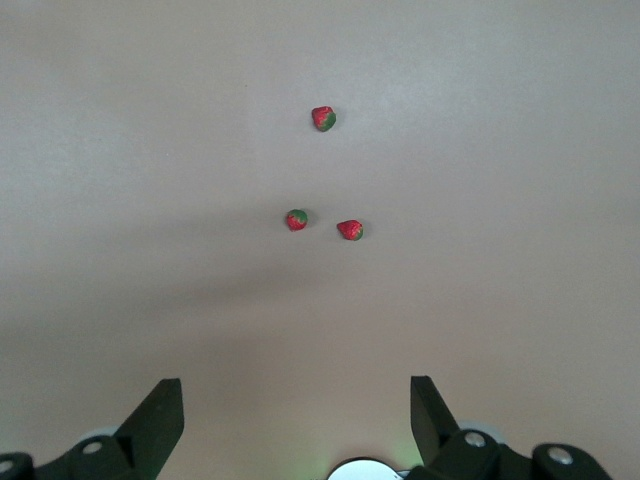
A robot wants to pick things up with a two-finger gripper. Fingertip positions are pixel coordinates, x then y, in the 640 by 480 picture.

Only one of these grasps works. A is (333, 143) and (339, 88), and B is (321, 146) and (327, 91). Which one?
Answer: B

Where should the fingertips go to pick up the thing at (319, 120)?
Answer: [[306, 121], [343, 116]]

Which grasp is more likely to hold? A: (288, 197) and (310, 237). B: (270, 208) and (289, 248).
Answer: A

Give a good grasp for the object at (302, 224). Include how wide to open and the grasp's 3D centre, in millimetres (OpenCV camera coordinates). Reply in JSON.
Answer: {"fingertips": [[281, 212], [314, 225]], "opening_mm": 55, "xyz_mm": [-38, -36, 608]}

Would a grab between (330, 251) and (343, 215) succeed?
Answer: No

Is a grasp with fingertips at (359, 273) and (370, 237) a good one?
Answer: No

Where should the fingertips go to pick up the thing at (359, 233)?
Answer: [[334, 233], [368, 224]]

